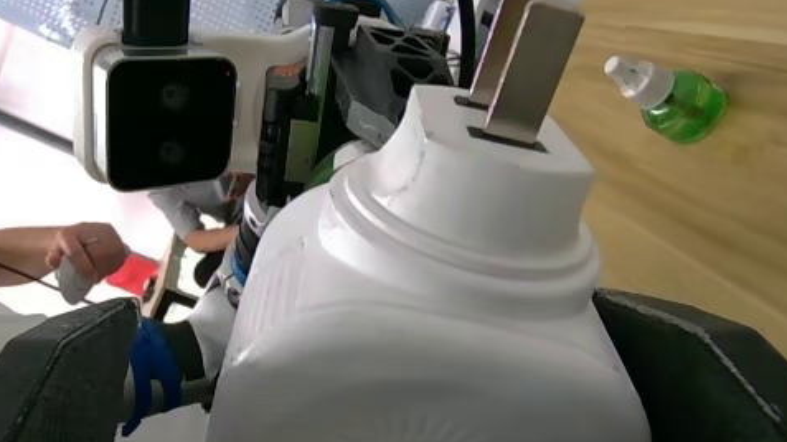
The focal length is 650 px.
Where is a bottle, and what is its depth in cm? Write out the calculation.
Position in the image: (680, 103)
Endpoints: (647, 124), (672, 73)
Apparent size = sqrt((672 - 647)^2 + (124 - 73)^2) = 57 px
Real size: about 3.5 cm
Depth = focal length * real size / apparent size = 650 * 3.5 / 57 = 39.9 cm
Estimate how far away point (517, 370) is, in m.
0.074
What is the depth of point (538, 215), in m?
0.076
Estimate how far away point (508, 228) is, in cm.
7.6
